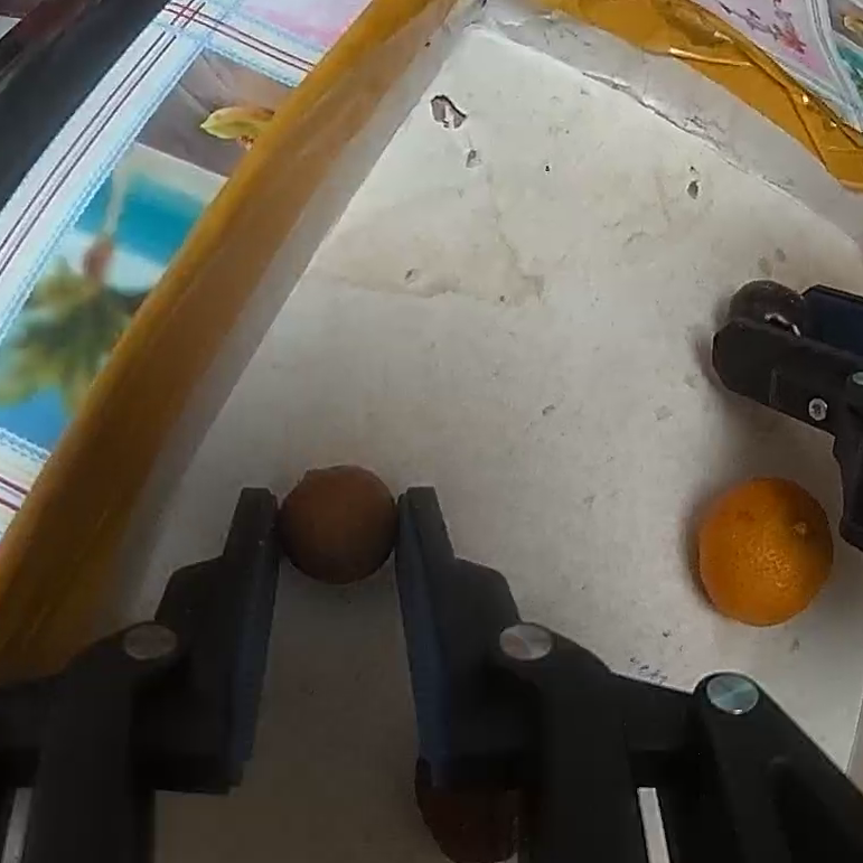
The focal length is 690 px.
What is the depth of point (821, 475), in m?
0.152
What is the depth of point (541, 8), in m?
0.193
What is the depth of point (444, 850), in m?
0.094
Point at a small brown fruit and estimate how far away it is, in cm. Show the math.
Position in the image: (340, 518)
Edges: (301, 571), (377, 477)
Apparent size = √((377 - 301)² + (571 - 477)²) = 121 px
Physical size ≈ 2.1 cm
Distance from the camera = focal length × physical size / apparent size = 690 × 2.1 / 121 = 12.0 cm
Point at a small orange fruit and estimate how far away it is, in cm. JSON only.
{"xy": [763, 538], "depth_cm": 11.5}
